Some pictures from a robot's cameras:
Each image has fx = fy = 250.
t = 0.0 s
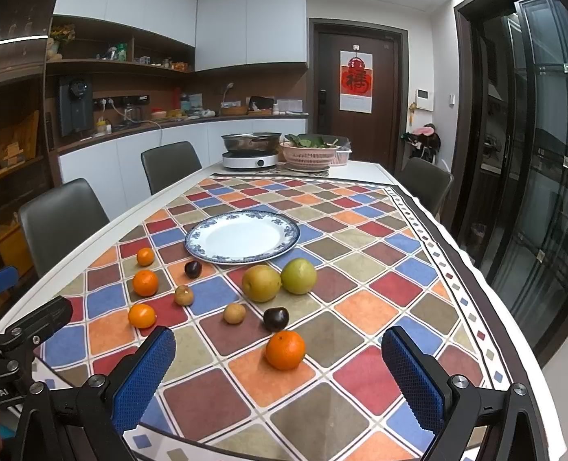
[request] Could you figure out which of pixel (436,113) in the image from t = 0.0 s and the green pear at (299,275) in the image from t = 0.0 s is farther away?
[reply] Pixel (436,113) in the image from t = 0.0 s
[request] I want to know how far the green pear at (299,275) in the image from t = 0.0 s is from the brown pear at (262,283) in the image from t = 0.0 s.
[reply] About 4.9 cm
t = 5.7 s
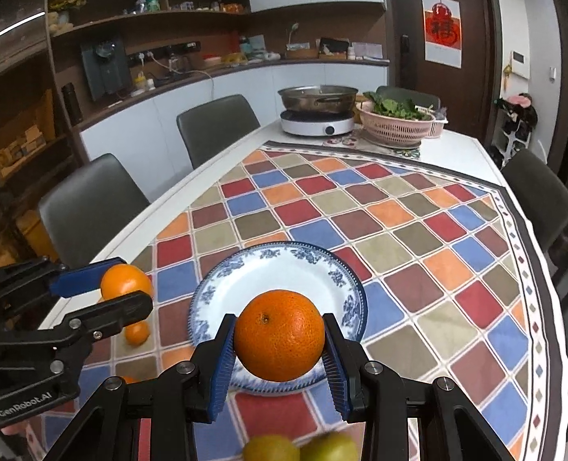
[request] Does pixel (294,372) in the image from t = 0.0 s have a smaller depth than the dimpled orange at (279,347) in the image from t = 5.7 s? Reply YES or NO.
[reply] NO
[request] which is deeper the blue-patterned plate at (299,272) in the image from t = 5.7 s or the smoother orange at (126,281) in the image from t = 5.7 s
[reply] The blue-patterned plate
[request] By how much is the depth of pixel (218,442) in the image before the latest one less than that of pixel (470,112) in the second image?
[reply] 142.7 cm
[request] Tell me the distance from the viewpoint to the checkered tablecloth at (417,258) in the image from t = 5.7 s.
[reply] About 34.0 cm
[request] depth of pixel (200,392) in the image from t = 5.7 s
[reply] About 6.1 cm
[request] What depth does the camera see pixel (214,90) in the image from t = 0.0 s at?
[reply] About 220.2 cm
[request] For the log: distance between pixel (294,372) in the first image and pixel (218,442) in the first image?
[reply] About 10.6 cm
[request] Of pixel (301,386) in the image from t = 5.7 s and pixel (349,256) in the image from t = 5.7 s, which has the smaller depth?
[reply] Pixel (301,386) in the image from t = 5.7 s
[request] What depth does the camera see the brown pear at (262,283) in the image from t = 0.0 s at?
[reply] About 30.1 cm
